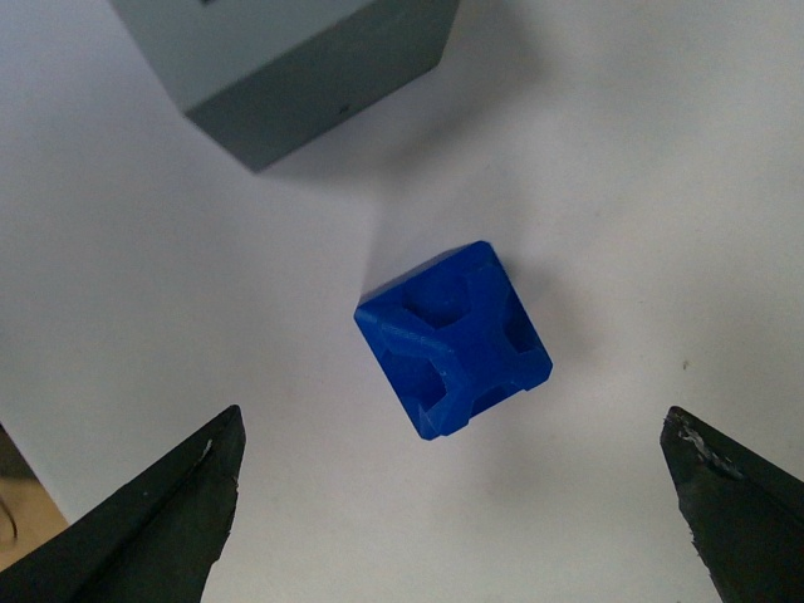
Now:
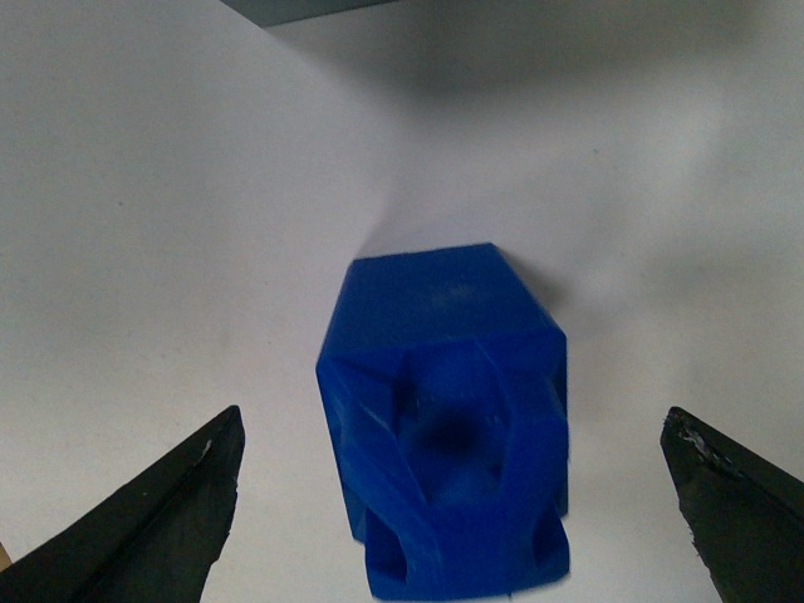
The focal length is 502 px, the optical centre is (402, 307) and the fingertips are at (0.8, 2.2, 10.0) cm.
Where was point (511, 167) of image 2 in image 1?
[440, 195]
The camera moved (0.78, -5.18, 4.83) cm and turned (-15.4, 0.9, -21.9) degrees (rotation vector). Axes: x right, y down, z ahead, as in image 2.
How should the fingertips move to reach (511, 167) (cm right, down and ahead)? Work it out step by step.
Match in image 1: (440, 195)
Lens distortion: small
Without the rotation = (440, 195) rotated by (15.4, -0.9, 21.9) degrees = (506, 68)
Shift in y = 68 - 167 = -99 px
Pixels from centre = 68 - 307 = -239 px
Depth = (focal length × move down - pixels from centre × move ahead) / shift = (502 × (-5.18) - (-239) × 4.83) / (-99) = (-2600.36 - (-1154.37)) / (-99) = -1445.99 / (-99) = 14.6 cm
Right of the camera = (x - centre x) × depth / focal length = (511 - 402) × 14.6 / 502 = 3.2 cm
Down from the camera = (y - centre y) × depth / focal length = (167 - 307) × 14.6 / 502 = -4.1 cm
From the fingertips = (right, down, depth) - fingertips = (3.2, -4.1, 14.6) - (0.8, 2.2, 10.0) = (2.4, -6.3, 4.6) cm
If I closed now, would that point be between the fingertips? no
